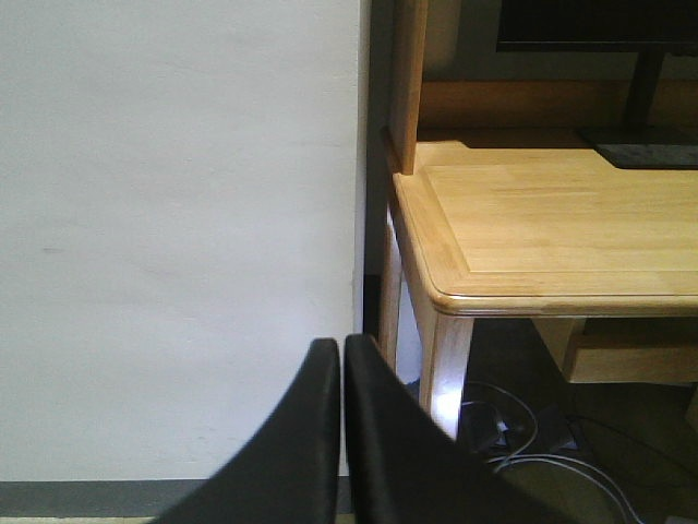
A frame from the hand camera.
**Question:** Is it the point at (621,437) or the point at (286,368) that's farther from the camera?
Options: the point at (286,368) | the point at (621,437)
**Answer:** the point at (621,437)

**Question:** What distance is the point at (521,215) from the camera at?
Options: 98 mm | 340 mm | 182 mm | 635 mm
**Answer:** 635 mm

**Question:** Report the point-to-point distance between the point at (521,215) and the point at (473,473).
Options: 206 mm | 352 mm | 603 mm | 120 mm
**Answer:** 603 mm

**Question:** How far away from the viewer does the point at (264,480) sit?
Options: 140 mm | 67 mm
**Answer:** 67 mm

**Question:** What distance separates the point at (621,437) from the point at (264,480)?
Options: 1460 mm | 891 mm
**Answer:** 1460 mm

